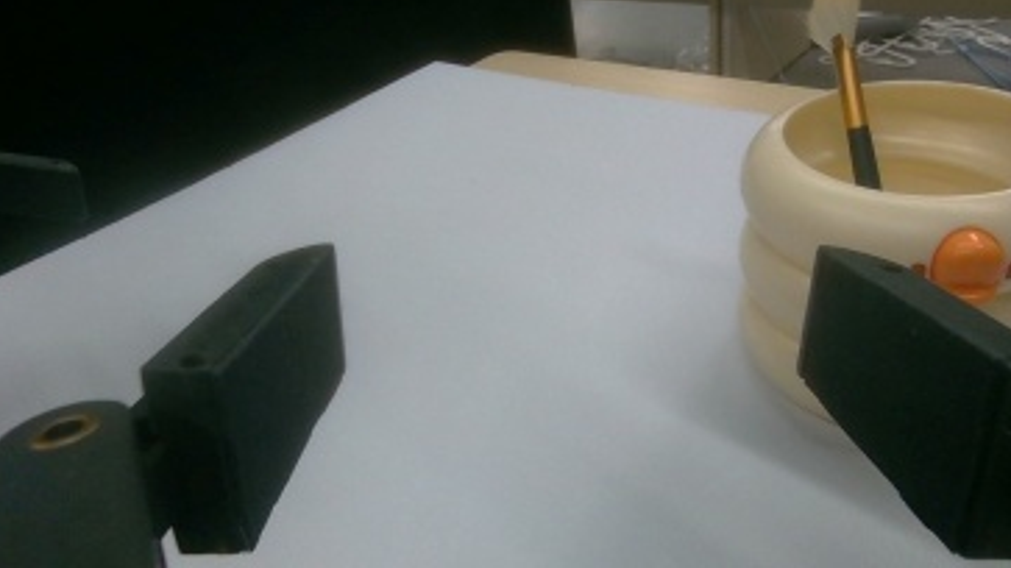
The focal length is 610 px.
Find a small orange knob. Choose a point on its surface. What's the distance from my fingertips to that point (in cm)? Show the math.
Where the fingertips would meet: at (561, 281), depth ≈ 11.2 cm
Small orange knob: at (970, 263), depth ≈ 16.1 cm
Forward = object depth - fingertip depth = 16.1 - 11.2 = 4.9 cm
Right of the fingertips ≈ 11.4 cm
Down from the fingertips ≈ -0.1 cm
Distance = sqrt(forward^2 + right^2 + down^2) = sqrt(4.9^2 + 11.4^2 + (-0.1)^2) = 12.4 cm
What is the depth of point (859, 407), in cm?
8.6
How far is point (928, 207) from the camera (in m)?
0.167
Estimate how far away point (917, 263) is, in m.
0.169
